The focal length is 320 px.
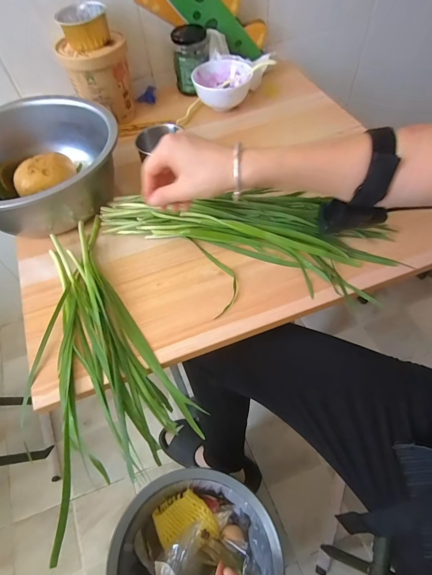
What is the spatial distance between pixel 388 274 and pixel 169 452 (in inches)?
26.03

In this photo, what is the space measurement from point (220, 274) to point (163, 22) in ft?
1.758

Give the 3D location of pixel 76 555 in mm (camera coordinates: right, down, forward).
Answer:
(-335, 648, 663)

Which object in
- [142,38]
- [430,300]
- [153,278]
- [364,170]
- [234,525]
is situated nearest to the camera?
[364,170]

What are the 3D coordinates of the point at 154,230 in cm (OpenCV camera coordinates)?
(-8.5, -7.1, 45.2)

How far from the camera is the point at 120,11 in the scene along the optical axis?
2.117 ft

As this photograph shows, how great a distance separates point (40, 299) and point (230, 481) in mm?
405

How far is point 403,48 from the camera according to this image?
4.840 ft

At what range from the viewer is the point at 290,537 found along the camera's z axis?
25.71 inches

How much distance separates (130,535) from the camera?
0.486 meters

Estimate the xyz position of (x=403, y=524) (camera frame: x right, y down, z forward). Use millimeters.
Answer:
(230, 294, 351)

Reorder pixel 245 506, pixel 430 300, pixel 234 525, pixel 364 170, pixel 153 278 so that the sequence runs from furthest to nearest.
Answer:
1. pixel 430 300
2. pixel 234 525
3. pixel 245 506
4. pixel 153 278
5. pixel 364 170

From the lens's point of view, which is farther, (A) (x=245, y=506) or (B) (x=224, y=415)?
(B) (x=224, y=415)

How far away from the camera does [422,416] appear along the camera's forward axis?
0.384m

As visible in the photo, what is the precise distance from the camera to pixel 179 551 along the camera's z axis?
453mm

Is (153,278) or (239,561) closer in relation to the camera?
(153,278)

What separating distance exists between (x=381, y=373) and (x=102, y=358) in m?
0.377

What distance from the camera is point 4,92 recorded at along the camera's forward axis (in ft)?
2.187

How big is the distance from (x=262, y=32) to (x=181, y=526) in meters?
0.975

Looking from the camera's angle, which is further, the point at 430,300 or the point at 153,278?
the point at 430,300

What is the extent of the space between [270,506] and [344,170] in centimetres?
74.5

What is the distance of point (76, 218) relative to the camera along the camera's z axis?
18.64 inches

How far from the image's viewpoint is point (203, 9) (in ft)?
2.158
